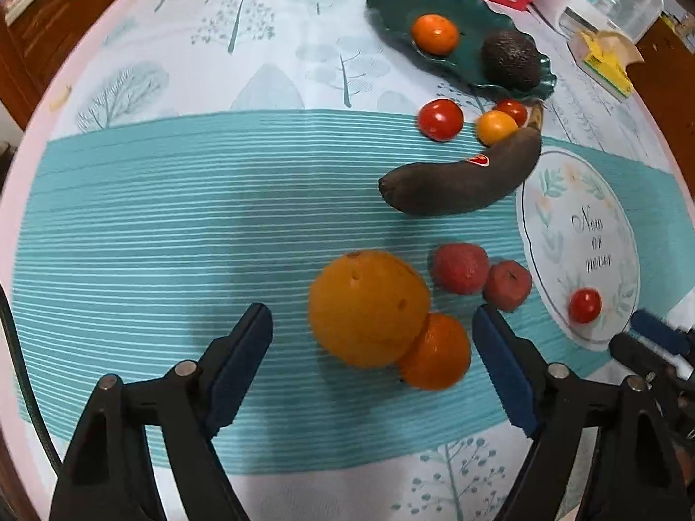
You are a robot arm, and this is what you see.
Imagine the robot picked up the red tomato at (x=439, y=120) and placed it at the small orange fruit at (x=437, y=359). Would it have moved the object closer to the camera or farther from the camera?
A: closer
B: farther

A

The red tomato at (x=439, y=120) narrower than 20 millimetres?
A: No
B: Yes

A

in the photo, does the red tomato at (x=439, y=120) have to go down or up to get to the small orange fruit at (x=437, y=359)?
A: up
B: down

B

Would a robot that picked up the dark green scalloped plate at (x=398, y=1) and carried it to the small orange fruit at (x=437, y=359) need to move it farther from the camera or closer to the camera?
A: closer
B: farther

A

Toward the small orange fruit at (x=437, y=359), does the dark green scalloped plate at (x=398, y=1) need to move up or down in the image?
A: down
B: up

A

